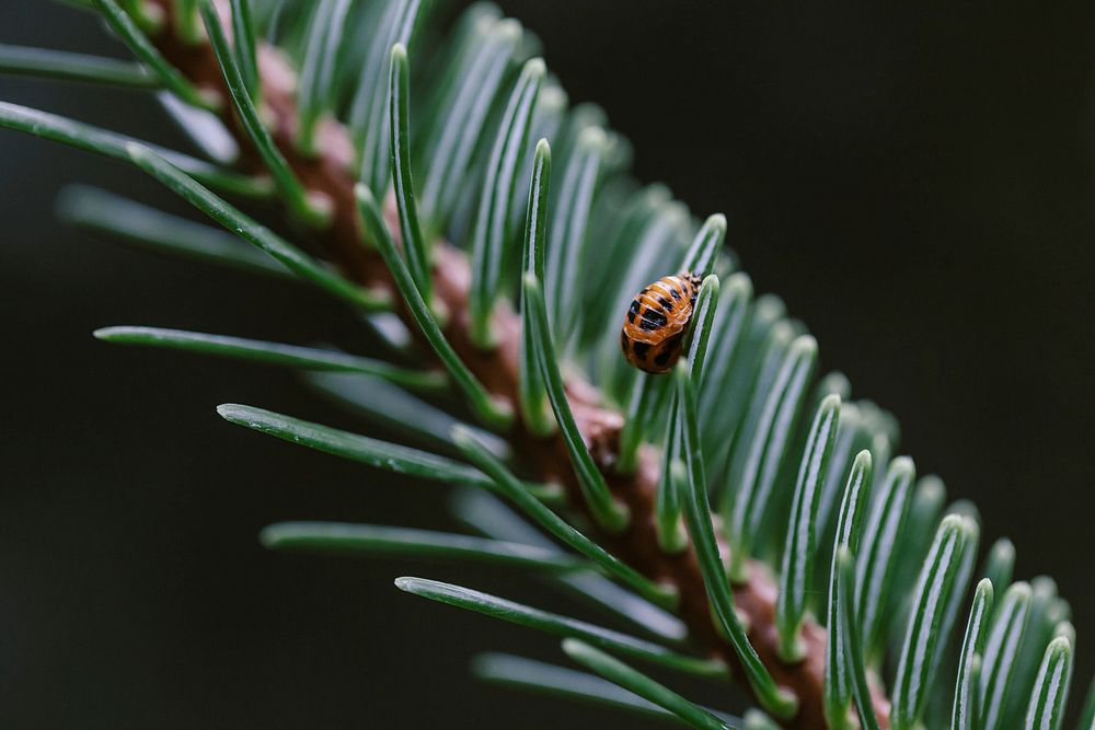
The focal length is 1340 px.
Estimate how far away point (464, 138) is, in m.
0.092
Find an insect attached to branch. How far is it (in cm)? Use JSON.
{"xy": [659, 322], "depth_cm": 8.0}
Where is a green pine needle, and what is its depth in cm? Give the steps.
Position in the image: (713, 559)
Endpoints: (677, 366), (769, 710)
Size in pixels = √((769 − 677)² + (710 − 366)²) = 356 px
True size ≈ 1.9 cm
Distance from the camera = focal length × true size ÷ size in pixels = 1340 × 1.9 ÷ 356 = 7.2 cm
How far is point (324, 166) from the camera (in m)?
0.088
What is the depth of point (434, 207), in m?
0.092
